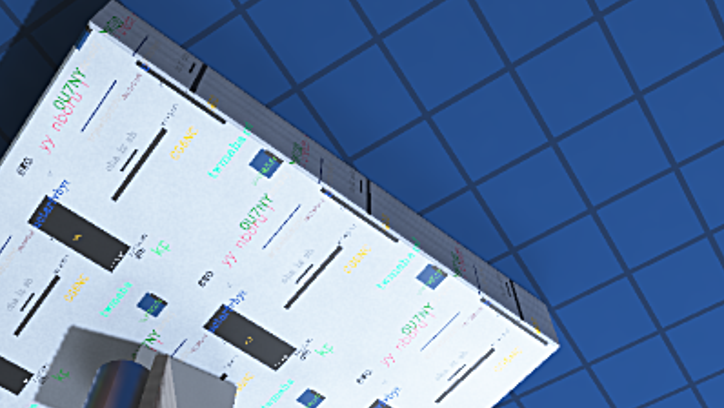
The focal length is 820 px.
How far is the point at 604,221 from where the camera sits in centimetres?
23.1

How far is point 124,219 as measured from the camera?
0.206 meters

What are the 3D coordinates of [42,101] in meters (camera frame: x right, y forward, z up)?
(-0.074, 0.191, 0.024)

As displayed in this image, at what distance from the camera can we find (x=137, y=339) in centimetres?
22.3

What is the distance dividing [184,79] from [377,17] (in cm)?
5.0

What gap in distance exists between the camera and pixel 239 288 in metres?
0.216

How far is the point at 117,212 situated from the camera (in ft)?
0.672

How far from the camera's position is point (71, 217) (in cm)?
20.5

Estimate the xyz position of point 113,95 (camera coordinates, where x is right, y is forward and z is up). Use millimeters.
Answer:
(-58, 190, 25)

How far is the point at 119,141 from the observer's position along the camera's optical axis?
19.6cm

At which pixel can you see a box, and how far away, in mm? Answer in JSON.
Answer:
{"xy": [199, 275], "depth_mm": 214}

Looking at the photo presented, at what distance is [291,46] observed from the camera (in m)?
0.207

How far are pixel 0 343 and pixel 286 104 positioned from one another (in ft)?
0.335
